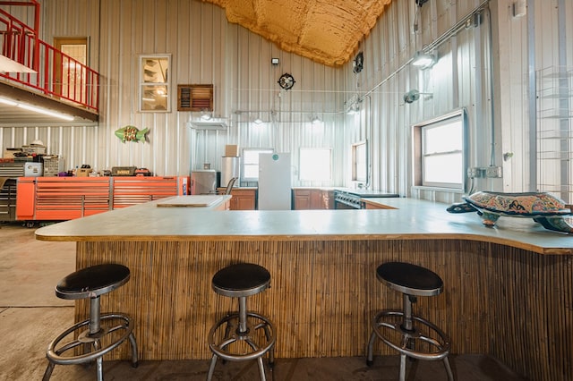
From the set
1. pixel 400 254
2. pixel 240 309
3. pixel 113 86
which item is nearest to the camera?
pixel 240 309

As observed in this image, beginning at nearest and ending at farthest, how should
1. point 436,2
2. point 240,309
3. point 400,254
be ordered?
point 240,309 < point 400,254 < point 436,2

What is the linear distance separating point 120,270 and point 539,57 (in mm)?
3634

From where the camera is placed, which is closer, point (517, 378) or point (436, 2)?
point (517, 378)

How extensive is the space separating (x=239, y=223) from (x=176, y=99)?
5480 mm

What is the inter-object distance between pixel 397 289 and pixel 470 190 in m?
1.73

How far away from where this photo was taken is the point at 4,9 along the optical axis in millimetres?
6199

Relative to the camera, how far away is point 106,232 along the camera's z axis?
1297 millimetres

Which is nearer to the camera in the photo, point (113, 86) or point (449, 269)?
point (449, 269)

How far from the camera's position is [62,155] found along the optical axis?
5.88 m

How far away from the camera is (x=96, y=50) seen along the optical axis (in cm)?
592

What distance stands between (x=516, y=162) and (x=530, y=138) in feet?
0.77

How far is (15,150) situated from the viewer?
17.9 ft

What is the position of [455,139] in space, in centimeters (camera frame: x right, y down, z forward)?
(197, -60, 275)

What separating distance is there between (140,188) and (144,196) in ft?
0.68

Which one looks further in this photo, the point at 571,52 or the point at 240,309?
the point at 571,52

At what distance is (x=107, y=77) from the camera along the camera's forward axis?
5.90 metres

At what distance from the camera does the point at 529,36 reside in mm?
2027

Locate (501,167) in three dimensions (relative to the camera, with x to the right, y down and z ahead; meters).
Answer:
(1.87, -0.20, 2.04)

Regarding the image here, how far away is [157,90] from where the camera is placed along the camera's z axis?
5.94 metres

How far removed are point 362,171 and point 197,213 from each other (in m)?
4.23

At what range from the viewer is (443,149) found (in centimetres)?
293

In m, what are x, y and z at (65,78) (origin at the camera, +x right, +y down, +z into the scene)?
(-5.53, -2.81, 5.91)
